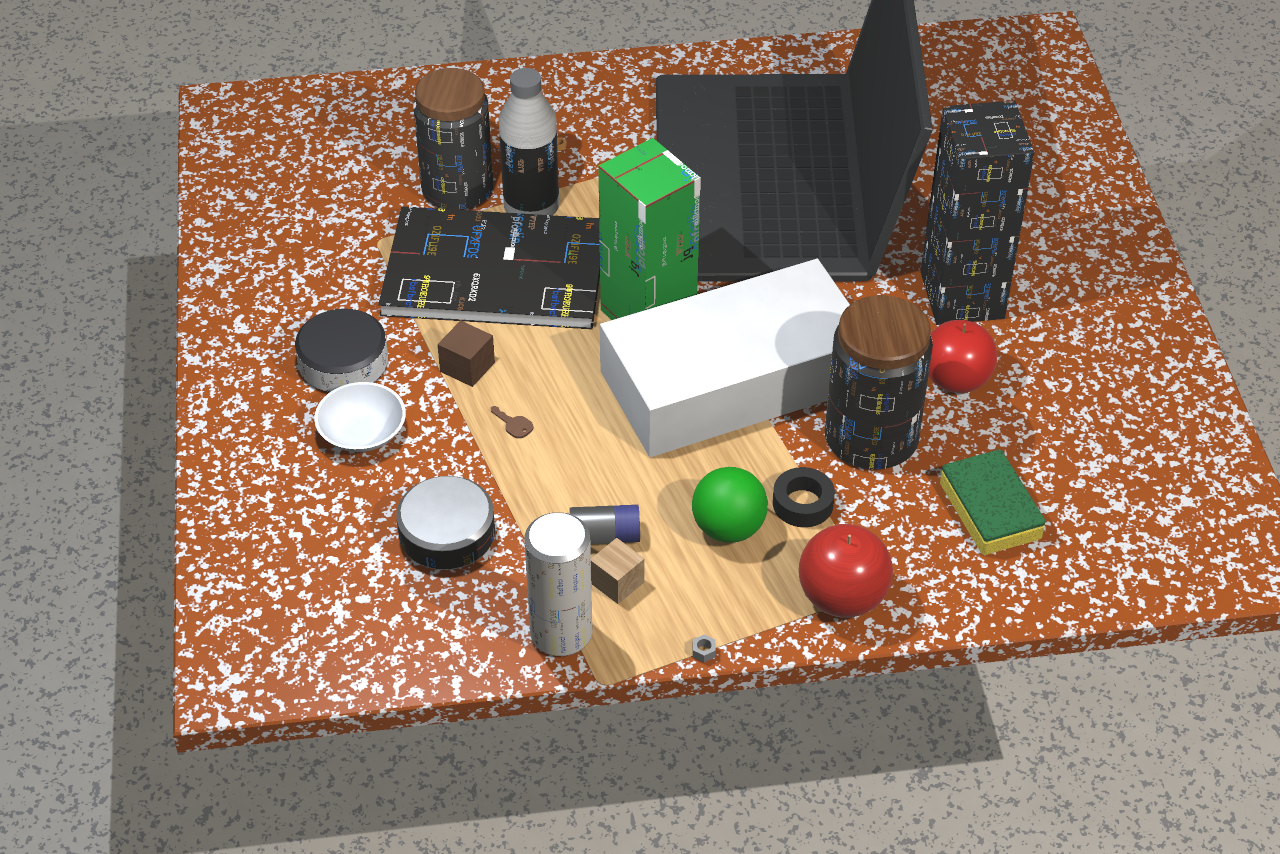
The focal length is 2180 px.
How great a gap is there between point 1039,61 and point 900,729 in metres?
0.840

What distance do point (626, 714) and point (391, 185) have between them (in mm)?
798

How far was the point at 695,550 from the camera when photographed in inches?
75.53

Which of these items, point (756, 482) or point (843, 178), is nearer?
point (756, 482)

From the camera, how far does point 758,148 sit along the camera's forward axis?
2258 mm

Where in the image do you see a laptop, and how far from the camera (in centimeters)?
[803, 154], 225.2 centimeters

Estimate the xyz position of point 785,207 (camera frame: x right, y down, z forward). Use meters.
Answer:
(0.147, -0.221, 2.198)

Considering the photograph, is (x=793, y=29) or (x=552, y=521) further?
(x=793, y=29)

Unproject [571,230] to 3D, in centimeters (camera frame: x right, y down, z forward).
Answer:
(-6.8, -19.6, 217.1)

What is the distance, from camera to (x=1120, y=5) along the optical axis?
3.662 metres

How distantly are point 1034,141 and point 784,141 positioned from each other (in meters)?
0.265

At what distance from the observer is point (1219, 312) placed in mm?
3175

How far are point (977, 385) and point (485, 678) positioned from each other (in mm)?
543

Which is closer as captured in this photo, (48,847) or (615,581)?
(615,581)

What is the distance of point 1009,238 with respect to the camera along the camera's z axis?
2031 millimetres

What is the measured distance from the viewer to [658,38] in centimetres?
360.1

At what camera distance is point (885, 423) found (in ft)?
6.330

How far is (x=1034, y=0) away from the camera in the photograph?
3.671 metres
